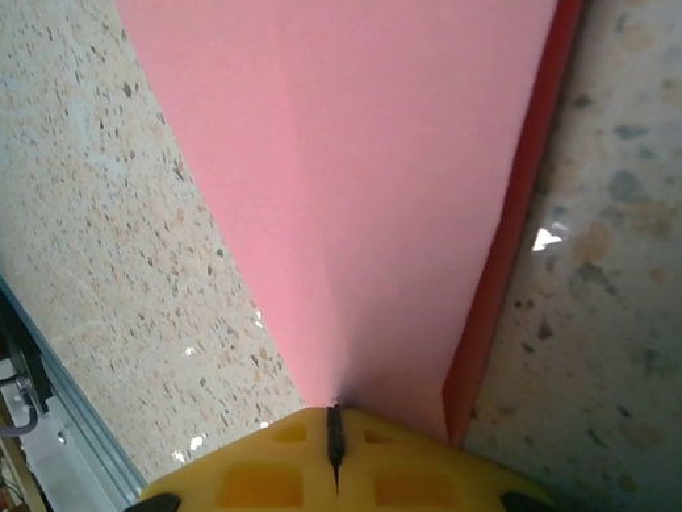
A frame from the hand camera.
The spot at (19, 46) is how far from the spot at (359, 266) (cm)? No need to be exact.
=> About 15cm
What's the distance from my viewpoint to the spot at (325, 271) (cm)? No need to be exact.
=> About 8cm
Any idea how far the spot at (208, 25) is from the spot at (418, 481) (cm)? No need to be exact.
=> About 8cm
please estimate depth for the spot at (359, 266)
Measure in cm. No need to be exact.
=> About 7cm
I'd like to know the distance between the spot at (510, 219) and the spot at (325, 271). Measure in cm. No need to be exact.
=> About 3cm
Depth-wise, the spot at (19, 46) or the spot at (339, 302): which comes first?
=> The spot at (339, 302)
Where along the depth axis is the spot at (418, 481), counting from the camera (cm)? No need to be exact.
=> About 7cm
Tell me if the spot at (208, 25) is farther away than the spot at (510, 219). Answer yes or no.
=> Yes
